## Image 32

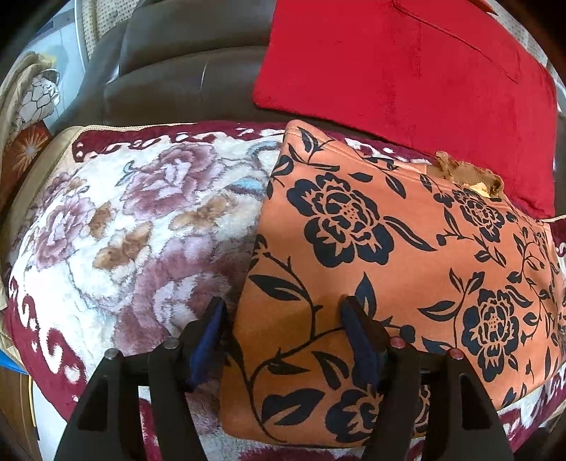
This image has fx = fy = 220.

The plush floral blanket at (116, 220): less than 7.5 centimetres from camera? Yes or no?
No
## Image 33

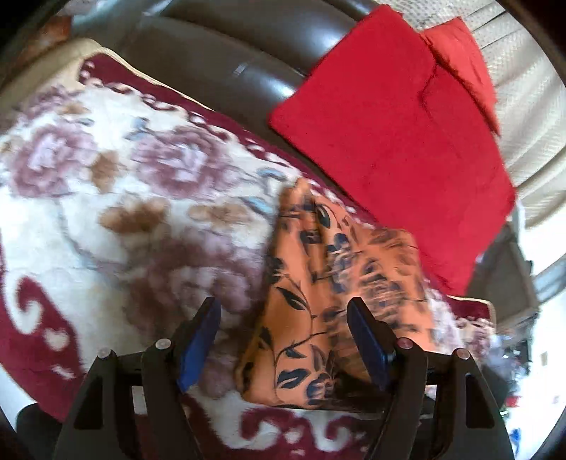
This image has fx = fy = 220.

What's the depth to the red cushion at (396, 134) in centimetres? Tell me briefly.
About 41.4 centimetres from the camera.
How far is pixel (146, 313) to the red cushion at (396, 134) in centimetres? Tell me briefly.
Somewhere around 55.9 centimetres.
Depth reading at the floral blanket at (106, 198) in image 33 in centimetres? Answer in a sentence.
The depth is 15.9 centimetres.
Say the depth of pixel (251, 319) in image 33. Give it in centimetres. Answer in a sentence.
It's roughly 19.0 centimetres from the lens.
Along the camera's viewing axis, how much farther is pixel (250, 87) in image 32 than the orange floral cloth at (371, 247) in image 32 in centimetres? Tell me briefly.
Close to 16.5 centimetres.
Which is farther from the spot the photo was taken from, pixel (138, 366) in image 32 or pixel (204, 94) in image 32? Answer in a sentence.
The more distant is pixel (204, 94) in image 32.
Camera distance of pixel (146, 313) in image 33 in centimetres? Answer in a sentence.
That's 14.3 centimetres.
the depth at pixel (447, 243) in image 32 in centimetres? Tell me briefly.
Somewhere near 14.5 centimetres.
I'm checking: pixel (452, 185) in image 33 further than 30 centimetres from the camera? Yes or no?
Yes
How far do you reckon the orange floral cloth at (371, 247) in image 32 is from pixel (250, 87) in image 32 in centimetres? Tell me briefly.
~33.5 centimetres
